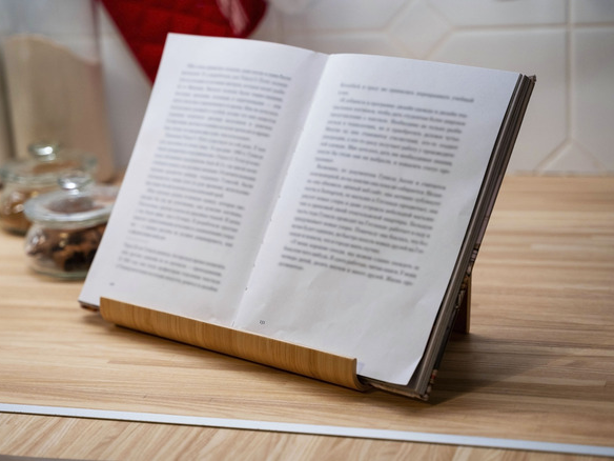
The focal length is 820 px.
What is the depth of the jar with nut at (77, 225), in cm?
101.7
